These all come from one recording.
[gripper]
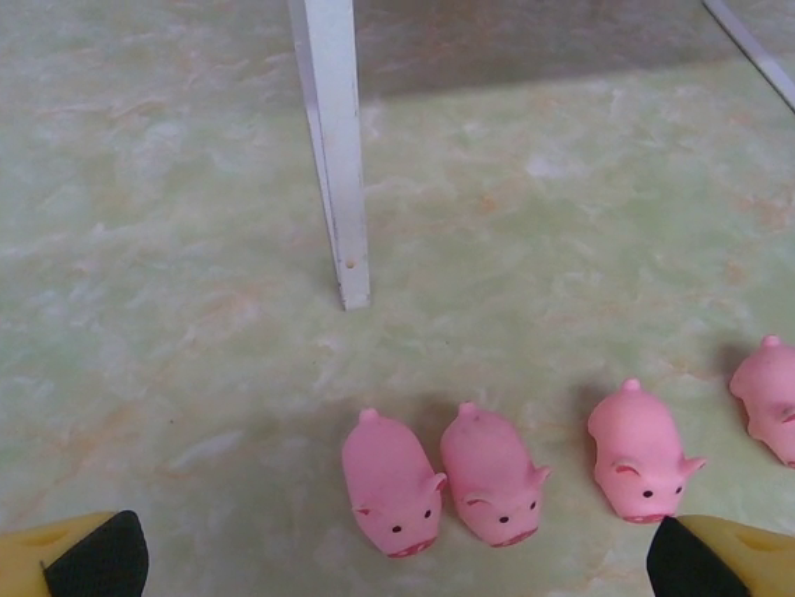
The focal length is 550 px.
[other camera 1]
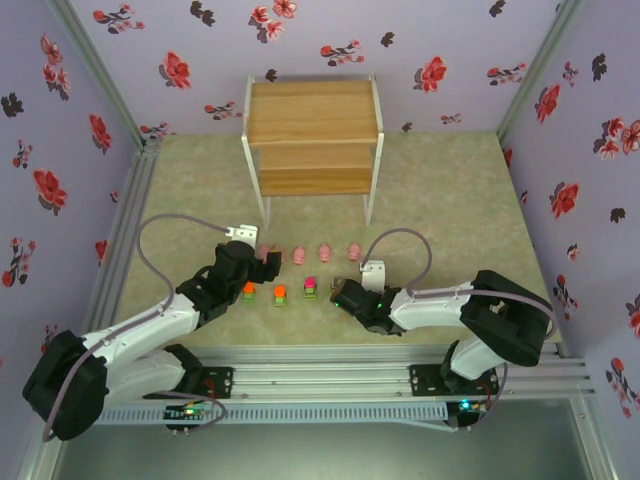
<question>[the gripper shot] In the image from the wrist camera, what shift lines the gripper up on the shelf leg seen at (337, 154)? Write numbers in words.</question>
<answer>Left by two centimetres / up by four centimetres</answer>
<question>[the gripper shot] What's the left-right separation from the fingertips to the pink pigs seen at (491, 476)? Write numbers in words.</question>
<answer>Right by three centimetres</answer>
